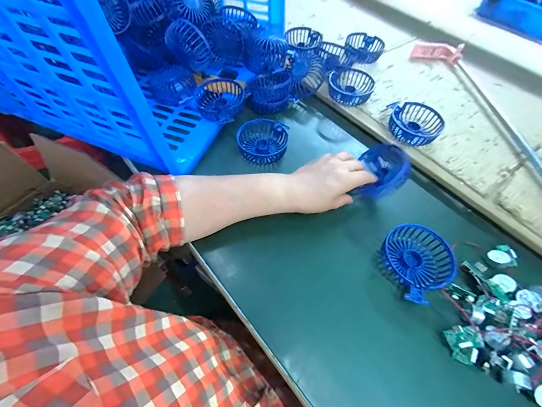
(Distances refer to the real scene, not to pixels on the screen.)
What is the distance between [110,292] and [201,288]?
710 mm

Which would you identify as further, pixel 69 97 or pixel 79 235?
pixel 69 97

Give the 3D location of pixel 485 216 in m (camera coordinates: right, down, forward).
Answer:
(0.339, 0.020, 0.408)

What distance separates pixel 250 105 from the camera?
496mm

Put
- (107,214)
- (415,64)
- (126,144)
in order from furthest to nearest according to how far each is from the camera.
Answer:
(415,64) → (126,144) → (107,214)

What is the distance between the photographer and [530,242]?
37.8 cm

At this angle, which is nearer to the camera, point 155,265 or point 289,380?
point 289,380

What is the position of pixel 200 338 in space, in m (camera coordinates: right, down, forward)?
(-0.085, 0.164, 0.313)

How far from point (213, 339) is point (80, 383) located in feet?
0.624

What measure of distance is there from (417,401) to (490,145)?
0.448 meters

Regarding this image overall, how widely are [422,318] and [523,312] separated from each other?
120 millimetres

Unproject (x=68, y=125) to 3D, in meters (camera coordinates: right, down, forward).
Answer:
(-0.335, -0.128, 0.425)

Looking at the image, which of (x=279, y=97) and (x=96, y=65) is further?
(x=279, y=97)

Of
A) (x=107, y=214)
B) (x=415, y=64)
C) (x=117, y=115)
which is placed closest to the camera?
(x=107, y=214)

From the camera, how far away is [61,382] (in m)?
0.155

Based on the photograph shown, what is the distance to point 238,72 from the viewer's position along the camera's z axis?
540 mm

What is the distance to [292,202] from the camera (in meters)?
0.354

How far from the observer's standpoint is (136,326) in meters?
0.251

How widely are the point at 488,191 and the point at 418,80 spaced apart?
306mm

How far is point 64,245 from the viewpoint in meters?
0.232

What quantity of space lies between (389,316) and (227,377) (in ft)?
0.717

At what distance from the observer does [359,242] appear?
0.379m

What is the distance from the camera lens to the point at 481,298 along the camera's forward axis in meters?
0.337
